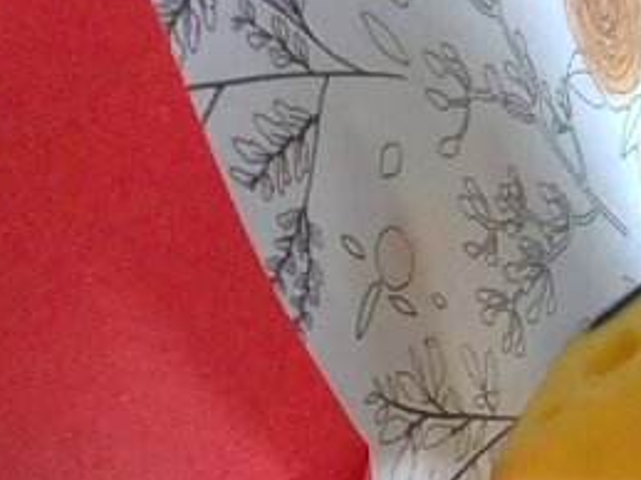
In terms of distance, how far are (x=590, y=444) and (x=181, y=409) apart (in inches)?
2.43

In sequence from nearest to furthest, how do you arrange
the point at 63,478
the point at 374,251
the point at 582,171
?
the point at 63,478, the point at 374,251, the point at 582,171

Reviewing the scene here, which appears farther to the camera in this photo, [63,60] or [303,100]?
[303,100]

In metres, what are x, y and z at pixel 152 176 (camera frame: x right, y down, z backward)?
(-0.018, -0.007, -0.103)

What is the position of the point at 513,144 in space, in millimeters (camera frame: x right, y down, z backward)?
(32, -15, -168)

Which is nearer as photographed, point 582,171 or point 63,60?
point 63,60

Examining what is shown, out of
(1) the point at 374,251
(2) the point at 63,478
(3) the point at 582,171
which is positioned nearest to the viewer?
(2) the point at 63,478

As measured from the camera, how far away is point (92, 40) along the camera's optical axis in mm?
101

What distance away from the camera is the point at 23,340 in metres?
0.087

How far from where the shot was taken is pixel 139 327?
98 millimetres

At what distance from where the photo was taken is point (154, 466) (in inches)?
3.80

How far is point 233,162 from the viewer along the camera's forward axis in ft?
0.375

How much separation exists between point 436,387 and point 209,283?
4.7cm

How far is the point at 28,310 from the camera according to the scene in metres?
0.088

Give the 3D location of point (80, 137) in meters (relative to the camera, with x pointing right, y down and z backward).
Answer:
(-0.024, -0.010, -0.097)

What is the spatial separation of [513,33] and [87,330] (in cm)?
10.7

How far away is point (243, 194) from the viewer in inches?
4.51

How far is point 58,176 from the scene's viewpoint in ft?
0.308

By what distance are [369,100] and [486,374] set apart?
4.6 cm

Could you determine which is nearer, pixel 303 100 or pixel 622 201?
pixel 303 100

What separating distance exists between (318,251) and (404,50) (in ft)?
0.126

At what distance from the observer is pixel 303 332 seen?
0.119 meters

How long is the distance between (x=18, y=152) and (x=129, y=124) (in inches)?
0.59
